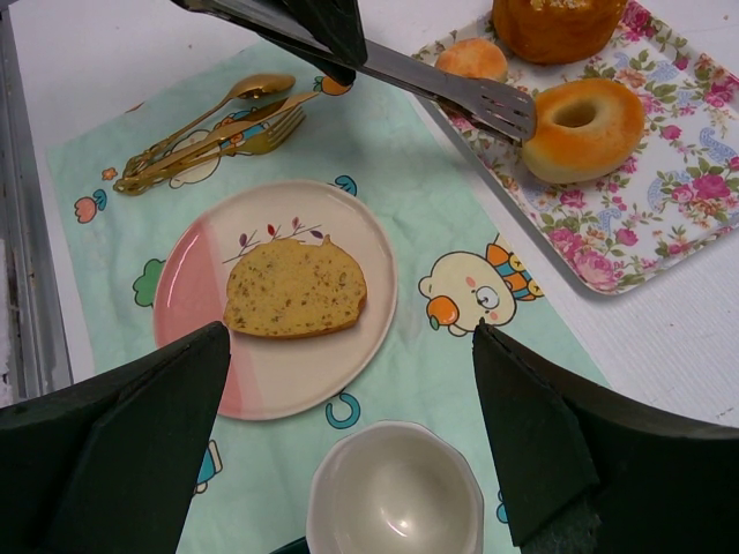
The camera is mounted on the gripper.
**Question:** Estimate the extra distance from the camera to the small bun seen at (468, 59) compared with the doughnut seen at (581, 128). Answer in mm. Roughly is fine.
**Answer:** 55 mm.

**Question:** Estimate the extra distance from the camera to point (244, 156) compared with point (477, 304). Answer in mm. Roughly is fine.
**Answer:** 95 mm.

**Question:** Estimate the extra distance from the camera to point (189, 311) compared with point (424, 461). Answer in mm. Roughly is fine.
**Answer:** 151 mm.

**Question:** Estimate the extra distance from the camera to point (226, 115) compared with point (453, 181). Answer in mm. Roughly is fine.
**Answer:** 75 mm.

**Question:** What depth does the camera see point (407, 223) at in mm? Roughly is fine.
**Answer:** 384 mm.

**Question:** Estimate how far point (189, 311) lies from the doughnut seen at (581, 128) in the physical scene. Answer in mm. Roughly is fine.
**Answer:** 344 mm.

